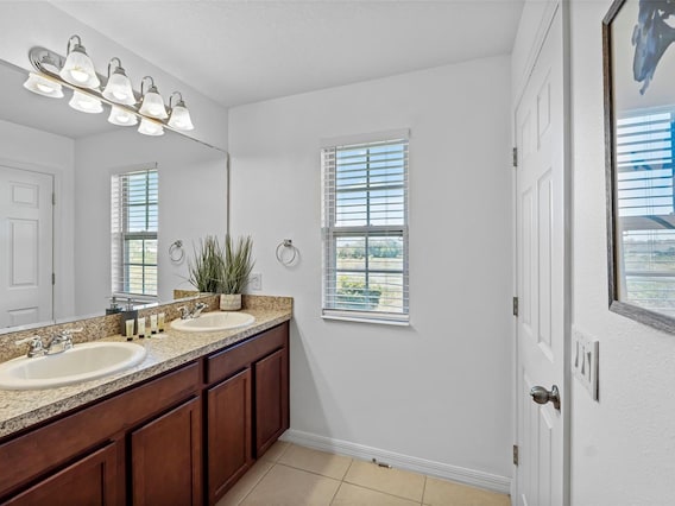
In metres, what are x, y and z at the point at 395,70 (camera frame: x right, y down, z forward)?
(0.35, -1.13, 2.09)

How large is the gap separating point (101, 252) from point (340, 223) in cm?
141

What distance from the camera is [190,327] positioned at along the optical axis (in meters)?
2.07

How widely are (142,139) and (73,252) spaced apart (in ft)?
2.57

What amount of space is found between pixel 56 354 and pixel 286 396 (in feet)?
4.64

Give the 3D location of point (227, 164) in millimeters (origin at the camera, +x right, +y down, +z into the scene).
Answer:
(-848, -682, 2583)

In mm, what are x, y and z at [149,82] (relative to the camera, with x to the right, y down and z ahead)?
(-1120, -1013, 1985)

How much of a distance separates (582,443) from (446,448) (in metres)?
1.39

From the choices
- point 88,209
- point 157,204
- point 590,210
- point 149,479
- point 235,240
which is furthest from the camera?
point 235,240

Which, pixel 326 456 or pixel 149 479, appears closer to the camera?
pixel 149 479

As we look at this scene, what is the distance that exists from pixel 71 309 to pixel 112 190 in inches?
26.3

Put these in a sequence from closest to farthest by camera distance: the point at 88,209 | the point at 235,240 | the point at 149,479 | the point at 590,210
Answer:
the point at 590,210 < the point at 149,479 < the point at 88,209 < the point at 235,240

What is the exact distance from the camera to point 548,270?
3.80ft

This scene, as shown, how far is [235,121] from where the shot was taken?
2590mm

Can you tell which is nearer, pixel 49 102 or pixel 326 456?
pixel 49 102

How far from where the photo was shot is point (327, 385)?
7.58ft

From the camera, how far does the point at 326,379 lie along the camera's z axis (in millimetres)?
2314

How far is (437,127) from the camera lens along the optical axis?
2.05 m

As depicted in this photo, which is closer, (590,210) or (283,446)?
(590,210)

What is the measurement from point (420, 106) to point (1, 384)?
232cm

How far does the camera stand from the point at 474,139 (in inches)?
77.4

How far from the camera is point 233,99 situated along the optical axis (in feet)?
8.10

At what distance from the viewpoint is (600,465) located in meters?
0.73
